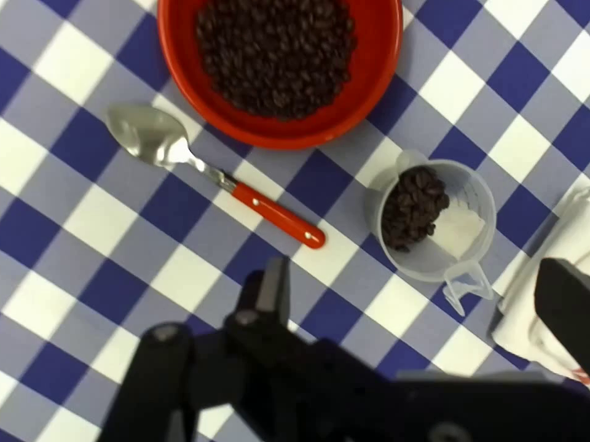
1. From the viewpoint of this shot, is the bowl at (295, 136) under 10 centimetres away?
no
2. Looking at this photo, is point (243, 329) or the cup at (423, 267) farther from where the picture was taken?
the cup at (423, 267)
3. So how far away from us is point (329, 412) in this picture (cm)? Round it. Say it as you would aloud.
eight centimetres
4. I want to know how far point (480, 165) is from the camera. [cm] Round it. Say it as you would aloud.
thirty-eight centimetres
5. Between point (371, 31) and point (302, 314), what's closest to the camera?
point (371, 31)
